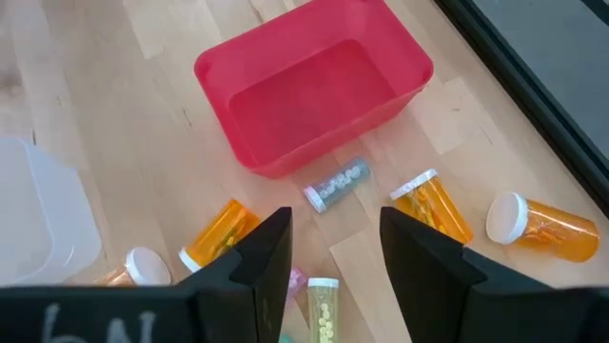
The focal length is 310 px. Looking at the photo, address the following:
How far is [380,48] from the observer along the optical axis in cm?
32.5

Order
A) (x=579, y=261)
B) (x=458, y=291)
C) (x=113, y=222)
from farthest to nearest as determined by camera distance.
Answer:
(x=113, y=222), (x=579, y=261), (x=458, y=291)

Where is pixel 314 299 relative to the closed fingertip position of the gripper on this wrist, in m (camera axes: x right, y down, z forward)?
(-0.003, 0.091, 0.156)

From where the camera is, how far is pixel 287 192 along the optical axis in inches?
12.13

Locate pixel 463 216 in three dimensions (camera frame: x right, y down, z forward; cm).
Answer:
(15.2, 4.2, 29.5)

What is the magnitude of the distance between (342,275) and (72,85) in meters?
0.366

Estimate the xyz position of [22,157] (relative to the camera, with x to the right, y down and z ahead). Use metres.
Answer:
(-0.250, -0.013, 0.270)

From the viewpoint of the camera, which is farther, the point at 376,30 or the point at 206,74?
the point at 376,30

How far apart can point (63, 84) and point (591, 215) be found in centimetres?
57.3

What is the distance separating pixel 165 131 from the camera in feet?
1.089

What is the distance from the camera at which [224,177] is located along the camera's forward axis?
315 millimetres

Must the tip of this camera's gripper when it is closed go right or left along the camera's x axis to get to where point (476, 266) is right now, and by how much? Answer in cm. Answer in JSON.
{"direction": "right", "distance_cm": 2.6}

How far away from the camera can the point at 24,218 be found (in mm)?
268

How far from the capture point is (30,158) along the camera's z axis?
27.0 cm

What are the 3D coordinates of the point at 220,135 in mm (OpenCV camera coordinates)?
(-90, -39, 328)

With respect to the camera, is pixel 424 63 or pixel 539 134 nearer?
pixel 424 63

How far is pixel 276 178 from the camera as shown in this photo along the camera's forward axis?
0.312 meters

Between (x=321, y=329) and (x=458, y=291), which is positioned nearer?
(x=458, y=291)

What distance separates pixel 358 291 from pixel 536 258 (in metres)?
0.167

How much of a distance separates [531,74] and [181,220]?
383mm

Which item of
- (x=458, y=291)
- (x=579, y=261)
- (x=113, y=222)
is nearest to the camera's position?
(x=458, y=291)

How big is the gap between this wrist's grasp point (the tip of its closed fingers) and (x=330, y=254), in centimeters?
19.1

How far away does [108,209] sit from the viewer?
31.0 centimetres

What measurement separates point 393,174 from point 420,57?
0.112m

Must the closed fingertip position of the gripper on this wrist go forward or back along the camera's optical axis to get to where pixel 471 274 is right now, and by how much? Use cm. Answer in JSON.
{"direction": "back", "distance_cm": 4.7}

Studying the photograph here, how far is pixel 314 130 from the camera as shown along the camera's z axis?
1.061 feet

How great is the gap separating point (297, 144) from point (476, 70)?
0.700 feet
